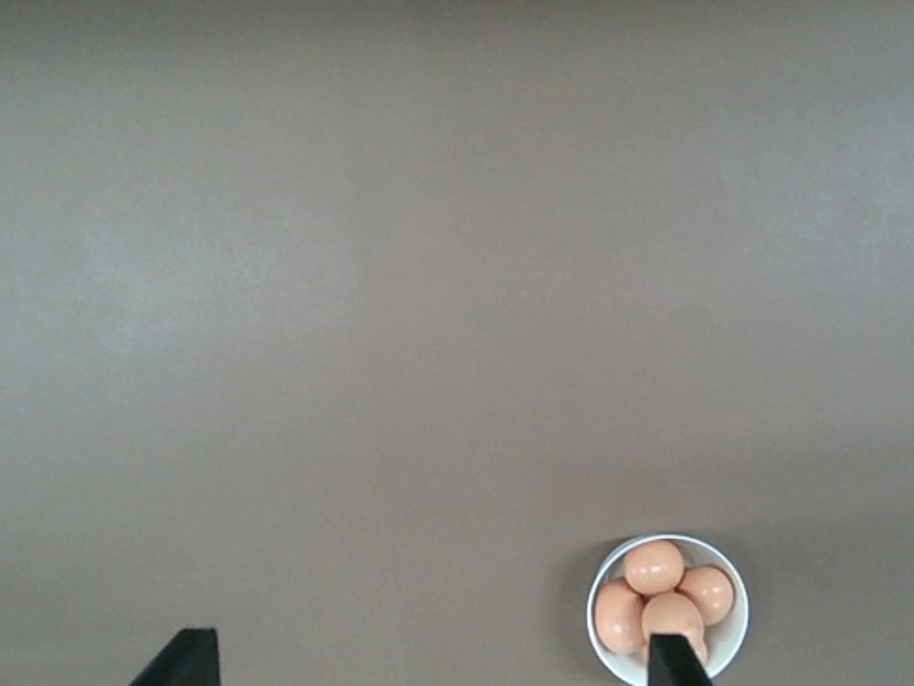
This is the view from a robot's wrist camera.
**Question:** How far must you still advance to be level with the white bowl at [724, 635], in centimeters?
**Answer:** 35.4 centimetres.

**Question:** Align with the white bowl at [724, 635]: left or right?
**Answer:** Right.

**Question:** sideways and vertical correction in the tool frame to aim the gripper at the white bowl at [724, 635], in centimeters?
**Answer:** 18.8 centimetres to the right and 16.9 centimetres down.

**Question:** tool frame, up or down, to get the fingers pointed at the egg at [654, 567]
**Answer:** Down.

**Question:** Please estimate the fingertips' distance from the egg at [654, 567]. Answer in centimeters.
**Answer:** 39.0 centimetres.

